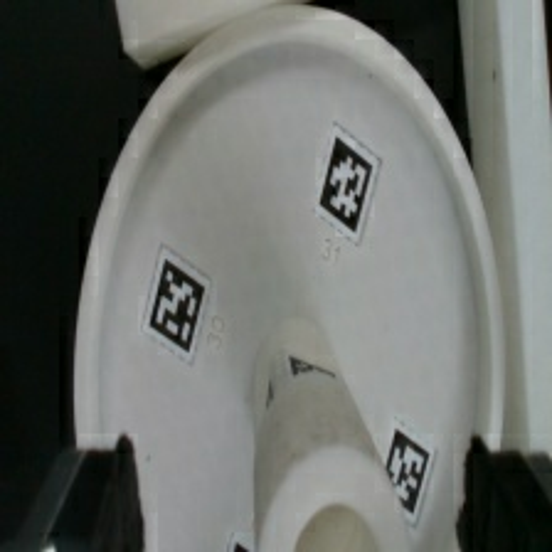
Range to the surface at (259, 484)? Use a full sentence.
Along the camera's viewing axis, the surface at (259, 484) is 0.116 m out.
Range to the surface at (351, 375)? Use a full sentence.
Along the camera's viewing axis, the surface at (351, 375) is 0.197 m out.
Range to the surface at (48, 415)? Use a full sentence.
Along the camera's viewing axis, the surface at (48, 415) is 0.190 m out.
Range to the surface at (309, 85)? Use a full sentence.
Along the camera's viewing axis, the surface at (309, 85) is 0.182 m out.
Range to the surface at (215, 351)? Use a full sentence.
Along the camera's viewing axis, the surface at (215, 351) is 0.190 m out.
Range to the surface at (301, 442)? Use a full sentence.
Along the camera's viewing axis, the surface at (301, 442) is 0.106 m out.
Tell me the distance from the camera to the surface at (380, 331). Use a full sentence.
Seen from the camera, the surface at (380, 331) lies at a depth of 0.196 m.
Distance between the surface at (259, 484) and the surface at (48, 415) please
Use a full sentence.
The actual distance between the surface at (259, 484) and the surface at (48, 415) is close to 0.130 m.
